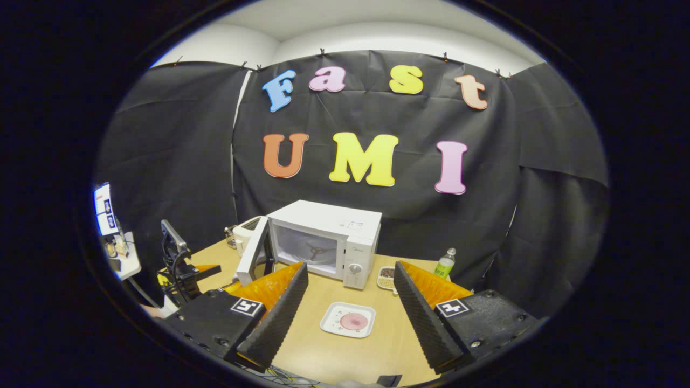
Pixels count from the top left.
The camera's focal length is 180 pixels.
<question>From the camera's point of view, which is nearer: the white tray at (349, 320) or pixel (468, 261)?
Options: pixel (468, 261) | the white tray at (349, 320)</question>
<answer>the white tray at (349, 320)</answer>
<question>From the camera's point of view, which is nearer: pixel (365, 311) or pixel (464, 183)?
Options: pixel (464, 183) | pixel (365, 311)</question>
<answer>pixel (365, 311)</answer>
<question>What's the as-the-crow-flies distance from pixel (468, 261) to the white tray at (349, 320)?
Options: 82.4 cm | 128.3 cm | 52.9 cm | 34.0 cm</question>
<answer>82.4 cm</answer>
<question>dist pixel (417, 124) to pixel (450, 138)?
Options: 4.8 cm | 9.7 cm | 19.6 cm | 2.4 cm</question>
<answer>19.6 cm</answer>
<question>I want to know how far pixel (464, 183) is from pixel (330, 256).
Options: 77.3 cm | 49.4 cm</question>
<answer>77.3 cm</answer>
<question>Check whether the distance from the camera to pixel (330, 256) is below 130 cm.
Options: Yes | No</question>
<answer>Yes</answer>
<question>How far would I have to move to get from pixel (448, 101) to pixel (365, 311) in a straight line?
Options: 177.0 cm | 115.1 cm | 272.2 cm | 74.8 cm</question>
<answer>115.1 cm</answer>
